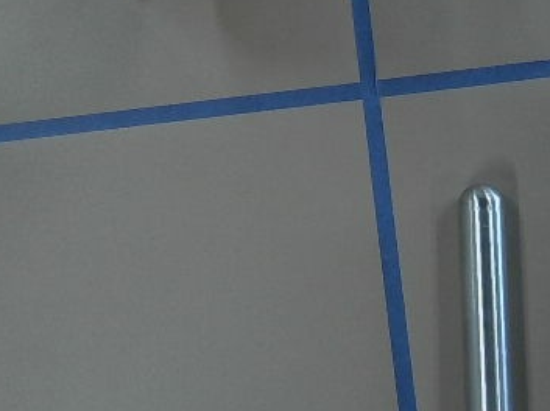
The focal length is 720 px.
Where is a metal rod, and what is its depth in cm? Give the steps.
Position in the image: (482, 210)
Endpoints: (466, 355), (510, 354)
Apparent span = √((510 - 466)² + (355 - 354)²) = 44 px
Actual span ≈ 2.3 cm
Depth = focal length · actual span / apparent span = 720 · 2.3 / 44 = 37.6 cm
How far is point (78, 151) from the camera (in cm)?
40.9
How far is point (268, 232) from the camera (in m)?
0.40
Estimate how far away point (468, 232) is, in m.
0.39
